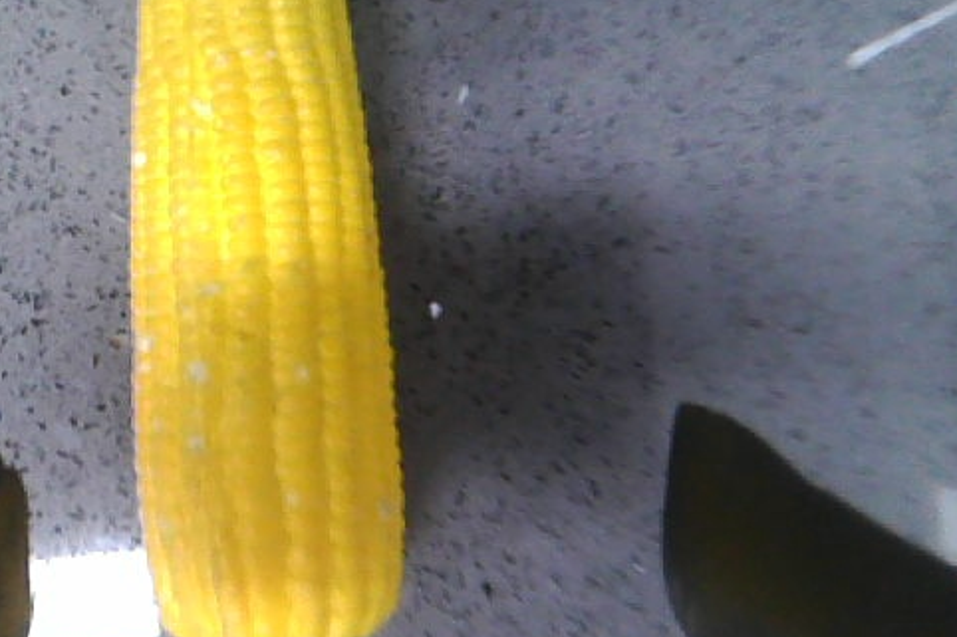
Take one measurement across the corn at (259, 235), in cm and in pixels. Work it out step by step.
Actual span ~ 4.8 cm
Edges: (131, 246), (376, 226)
Span in the image = sqrt((376 - 131)**2 + (246 - 226)**2) = 246 px
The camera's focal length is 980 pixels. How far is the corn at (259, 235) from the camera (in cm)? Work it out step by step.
Depth = focal length * actual span / span in the image = 980 * 4.8 / 246 = 19.1 cm
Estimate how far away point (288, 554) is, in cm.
17.6
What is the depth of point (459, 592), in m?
0.22
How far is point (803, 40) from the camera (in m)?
0.25
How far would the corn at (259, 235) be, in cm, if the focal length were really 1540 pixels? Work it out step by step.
Depth = focal length * actual span / span in the image = 1540 * 4.8 / 246 = 30.0 cm
